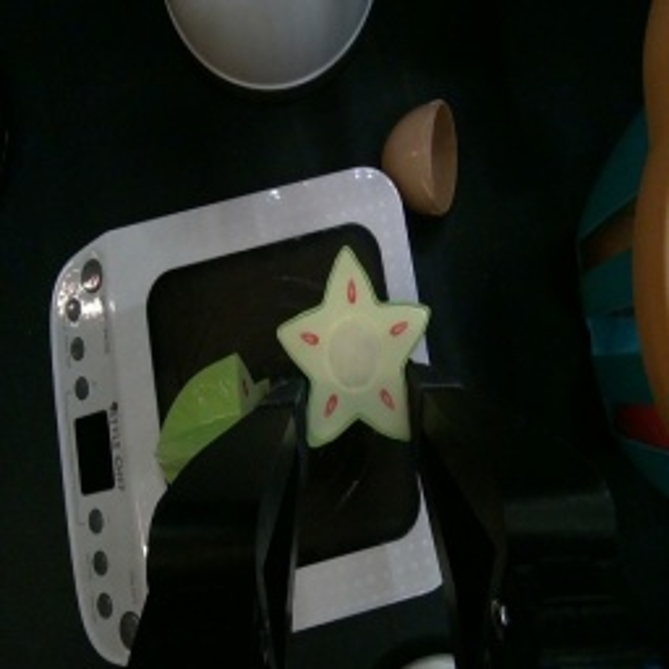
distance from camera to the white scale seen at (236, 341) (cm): 21.7
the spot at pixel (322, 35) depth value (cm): 22.4
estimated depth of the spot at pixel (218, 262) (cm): 22.0
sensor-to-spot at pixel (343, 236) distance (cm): 22.4
